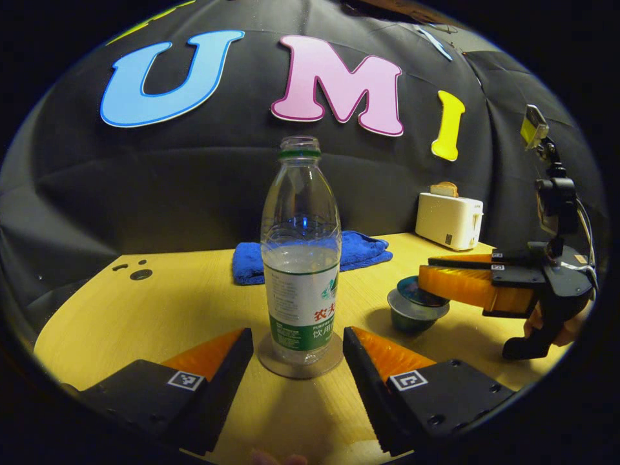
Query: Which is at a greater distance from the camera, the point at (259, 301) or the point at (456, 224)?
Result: point at (456, 224)
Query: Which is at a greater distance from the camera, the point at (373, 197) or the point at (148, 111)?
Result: point at (373, 197)
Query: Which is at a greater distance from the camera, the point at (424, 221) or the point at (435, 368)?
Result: point at (424, 221)
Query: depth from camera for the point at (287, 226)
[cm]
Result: 13.1
